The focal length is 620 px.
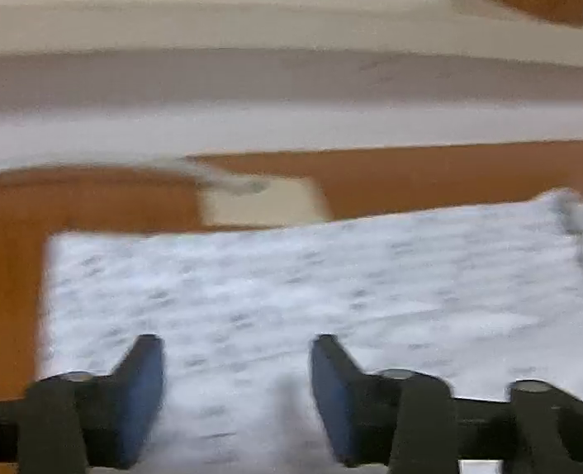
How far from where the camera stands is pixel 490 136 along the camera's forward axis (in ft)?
1.67

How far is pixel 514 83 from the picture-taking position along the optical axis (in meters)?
0.49

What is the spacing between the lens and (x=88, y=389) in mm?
96

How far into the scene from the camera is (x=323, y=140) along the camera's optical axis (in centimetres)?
43.5

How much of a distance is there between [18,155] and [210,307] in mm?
172

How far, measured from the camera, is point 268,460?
19.9 cm

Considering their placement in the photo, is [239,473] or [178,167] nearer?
[239,473]

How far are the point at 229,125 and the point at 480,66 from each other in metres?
0.21

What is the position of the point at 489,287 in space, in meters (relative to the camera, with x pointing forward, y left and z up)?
(0.312, -0.103, -0.027)

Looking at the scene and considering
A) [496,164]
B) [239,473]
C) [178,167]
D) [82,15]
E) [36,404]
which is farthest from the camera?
[496,164]

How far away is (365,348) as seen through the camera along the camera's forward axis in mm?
257

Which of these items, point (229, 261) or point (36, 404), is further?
point (229, 261)

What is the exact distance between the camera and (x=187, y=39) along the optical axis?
0.31 m

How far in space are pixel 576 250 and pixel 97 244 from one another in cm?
28.0

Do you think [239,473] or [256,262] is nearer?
[239,473]

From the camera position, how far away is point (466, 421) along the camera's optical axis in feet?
0.30

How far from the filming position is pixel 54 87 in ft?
1.09

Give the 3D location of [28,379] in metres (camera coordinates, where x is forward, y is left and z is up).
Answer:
(0.218, 0.100, -0.056)

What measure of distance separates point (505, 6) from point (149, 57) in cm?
31.0

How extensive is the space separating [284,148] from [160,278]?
0.18 metres

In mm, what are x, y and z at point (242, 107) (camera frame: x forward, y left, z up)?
(393, 31, 83)

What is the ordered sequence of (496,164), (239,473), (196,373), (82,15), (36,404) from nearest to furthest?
(36,404) < (239,473) < (196,373) < (82,15) < (496,164)

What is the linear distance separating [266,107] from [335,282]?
0.515 ft
